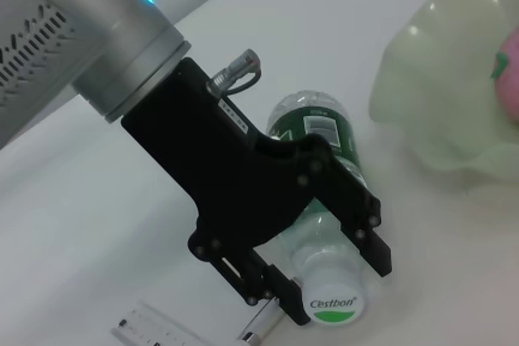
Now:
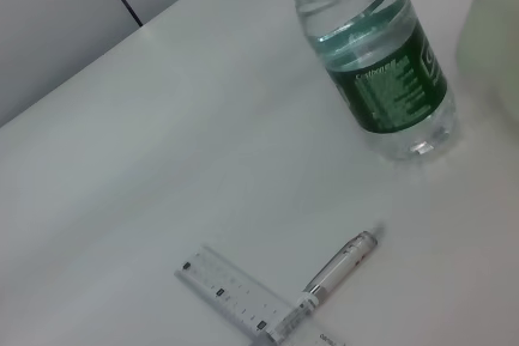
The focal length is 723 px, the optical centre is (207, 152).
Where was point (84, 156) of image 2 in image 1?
[21, 221]
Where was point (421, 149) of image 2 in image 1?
hidden
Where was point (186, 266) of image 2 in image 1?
[122, 323]
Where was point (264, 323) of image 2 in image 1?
out of view
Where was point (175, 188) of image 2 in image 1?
[112, 247]
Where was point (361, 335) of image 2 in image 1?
out of view
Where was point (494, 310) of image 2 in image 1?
out of view
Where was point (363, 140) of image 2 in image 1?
hidden
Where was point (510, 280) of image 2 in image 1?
[427, 317]
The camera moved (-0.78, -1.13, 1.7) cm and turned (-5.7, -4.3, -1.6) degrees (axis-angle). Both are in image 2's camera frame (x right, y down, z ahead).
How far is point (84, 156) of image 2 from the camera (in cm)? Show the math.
In image 1: (21, 221)
Lens distortion: small
With the camera's turn undone = (21, 221) rotated by (5.7, 4.3, 1.6) degrees = (78, 144)
Parallax in y = 144 − 156 = -12 px
Pixels from centre = 144 − 152 = -8 px
Depth = (focal length × move down − pixels from centre × move ahead) ÷ parallax = (723 × (-1.13) − (-8) × 1.7) ÷ (-12) = (-816.99 − (-13.6)) ÷ (-12) = -803.39 ÷ (-12) = 66.9 cm
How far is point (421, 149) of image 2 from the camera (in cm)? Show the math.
In image 1: hidden, so can't triangulate
Depth by eye ≈ 43.8 cm
